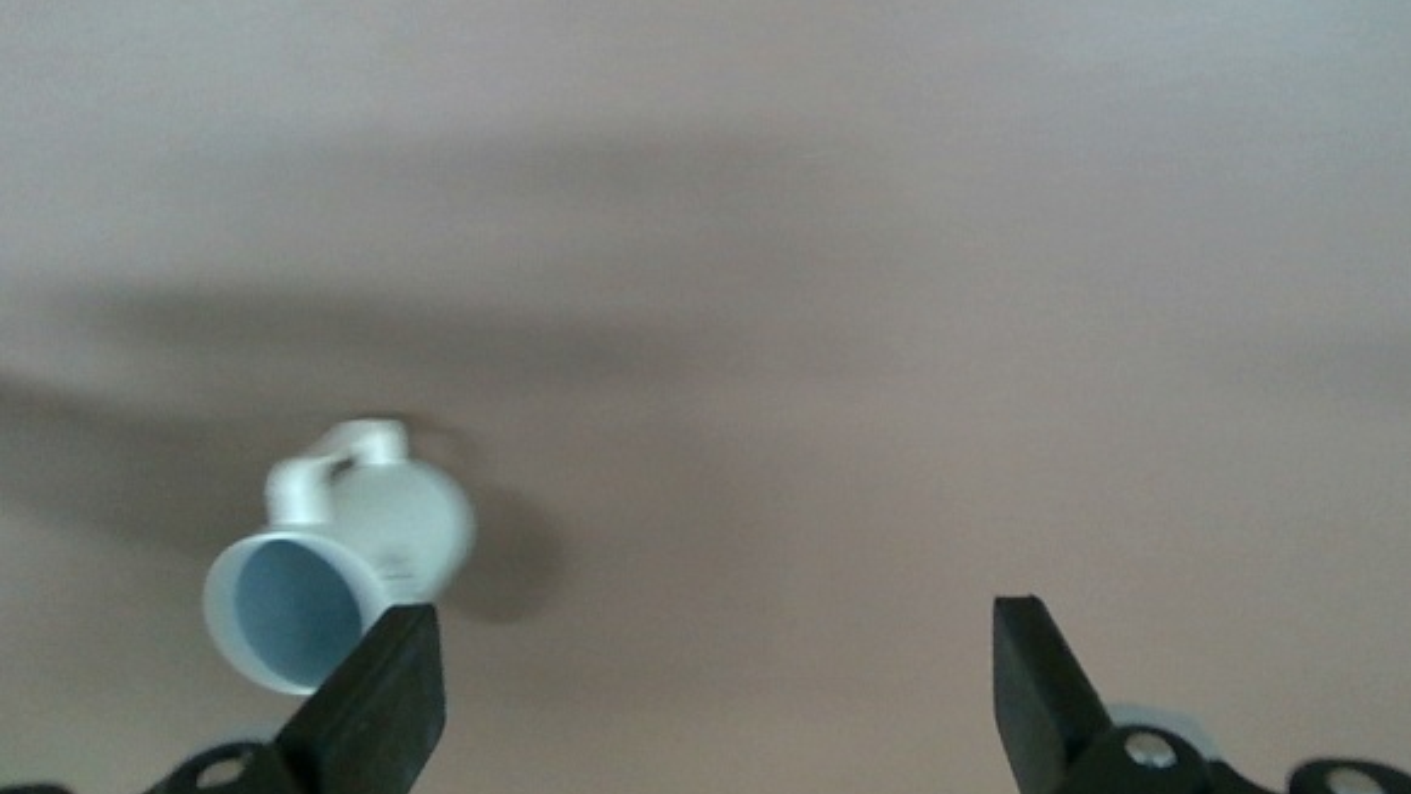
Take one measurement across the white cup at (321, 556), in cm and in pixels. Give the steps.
True size ≈ 13.2 cm
Endpoints: (214, 638), (435, 471)
Size in the image = sqrt((435 - 214)^2 + (638 - 471)^2) = 277 px
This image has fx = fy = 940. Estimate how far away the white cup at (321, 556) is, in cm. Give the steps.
Depth = focal length * true size / size in the image = 940 * 13.2 / 277 = 44.8 cm
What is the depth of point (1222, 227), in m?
0.430
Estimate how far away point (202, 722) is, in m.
0.552
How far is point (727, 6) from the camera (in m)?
0.435
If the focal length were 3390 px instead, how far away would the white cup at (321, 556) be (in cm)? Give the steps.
Depth = focal length * true size / size in the image = 3390 * 13.2 / 277 = 161.5 cm
